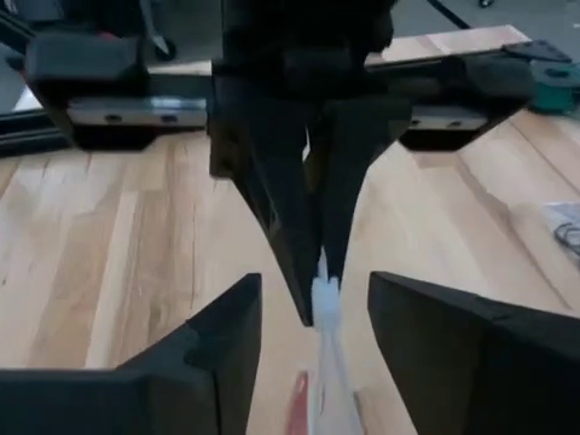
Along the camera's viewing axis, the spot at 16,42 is 37.4cm out.
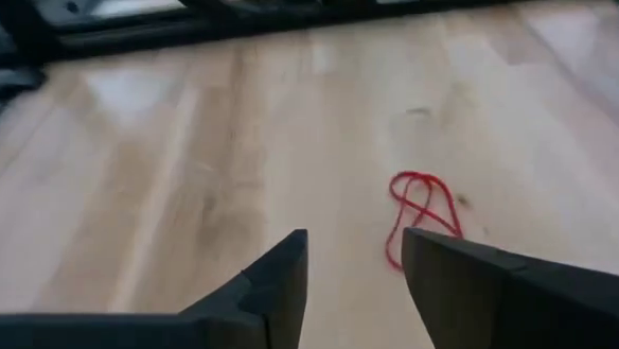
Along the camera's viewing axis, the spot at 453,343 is 7.9cm out.
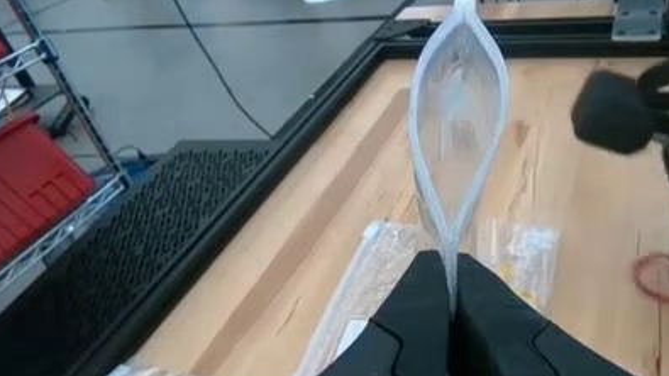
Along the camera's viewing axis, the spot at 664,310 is 32.1cm out.
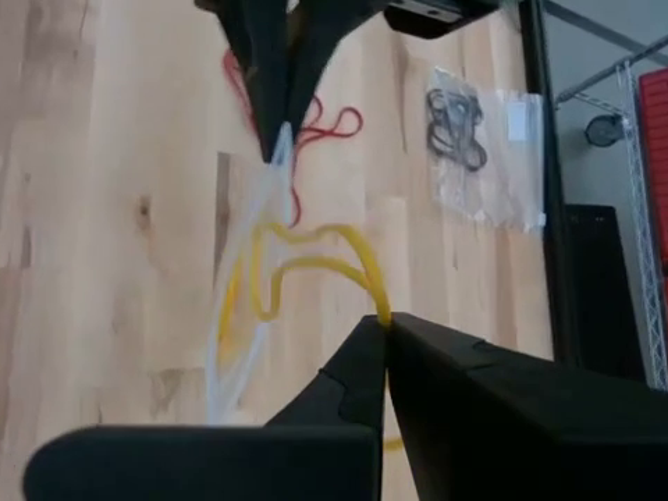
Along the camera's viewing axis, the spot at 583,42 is 191.8cm out.
